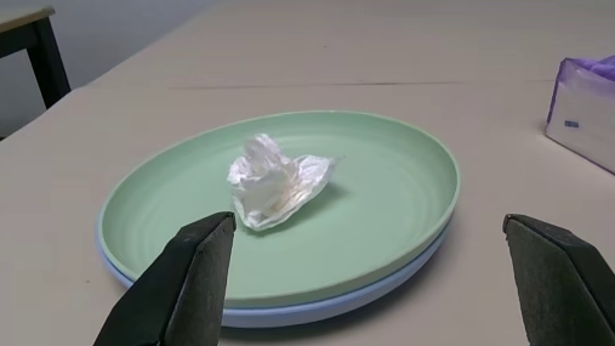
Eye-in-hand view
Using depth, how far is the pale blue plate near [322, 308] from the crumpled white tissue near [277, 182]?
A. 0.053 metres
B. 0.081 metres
B.
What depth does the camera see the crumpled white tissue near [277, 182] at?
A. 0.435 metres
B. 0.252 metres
B.
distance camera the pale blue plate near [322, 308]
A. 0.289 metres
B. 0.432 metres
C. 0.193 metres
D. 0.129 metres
C.
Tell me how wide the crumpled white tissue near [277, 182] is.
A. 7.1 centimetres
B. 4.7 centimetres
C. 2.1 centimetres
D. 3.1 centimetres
B.
